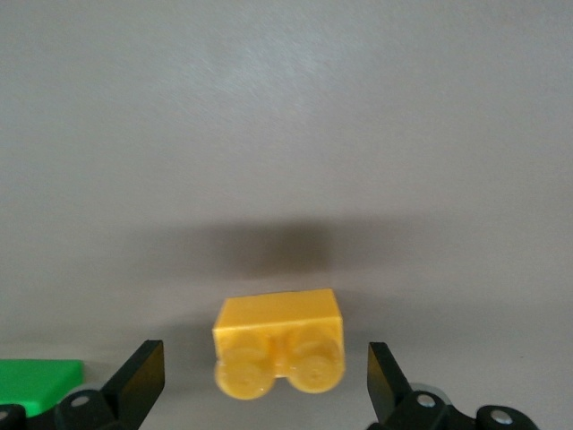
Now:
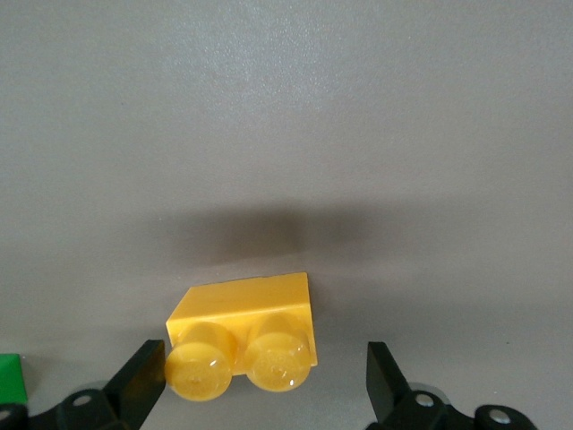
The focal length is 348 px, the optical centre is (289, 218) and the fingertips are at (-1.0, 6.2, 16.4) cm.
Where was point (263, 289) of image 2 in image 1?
[296, 302]
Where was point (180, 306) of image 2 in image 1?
[222, 316]
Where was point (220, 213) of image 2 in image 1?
[248, 227]
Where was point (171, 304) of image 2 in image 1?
[213, 313]
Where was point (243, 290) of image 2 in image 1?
[279, 302]
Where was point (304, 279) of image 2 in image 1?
[334, 294]
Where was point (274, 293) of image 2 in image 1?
[310, 305]
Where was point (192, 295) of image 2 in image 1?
[232, 306]
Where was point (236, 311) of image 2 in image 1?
[275, 321]
